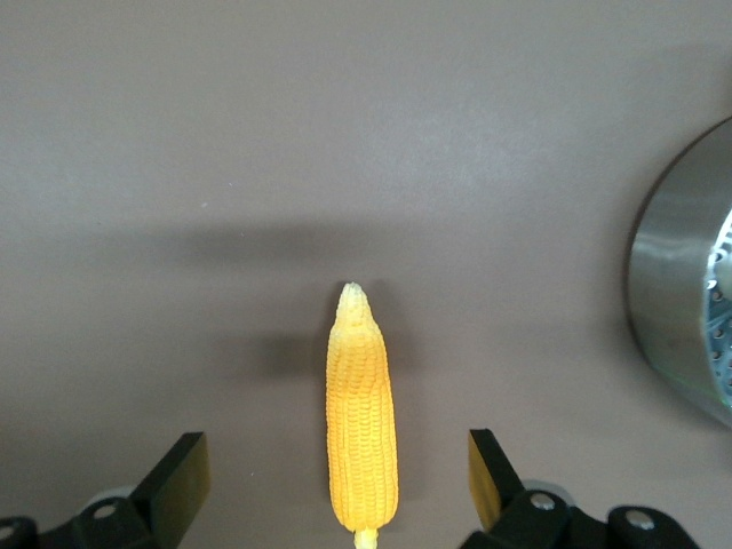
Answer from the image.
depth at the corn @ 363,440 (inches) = 11.8
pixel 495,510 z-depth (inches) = 4.6
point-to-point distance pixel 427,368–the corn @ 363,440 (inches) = 2.8
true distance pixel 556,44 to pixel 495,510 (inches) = 11.5
